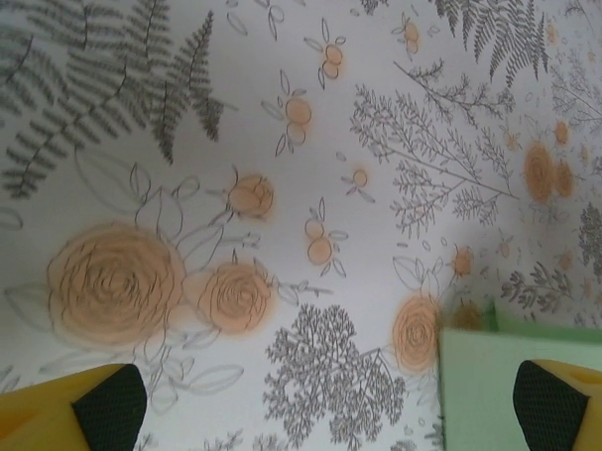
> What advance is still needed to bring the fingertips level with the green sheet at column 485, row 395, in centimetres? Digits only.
6.9
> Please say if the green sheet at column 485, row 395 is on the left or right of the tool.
right
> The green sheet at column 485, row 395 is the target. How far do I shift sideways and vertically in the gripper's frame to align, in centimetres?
right: 8.0, then down: 8.2
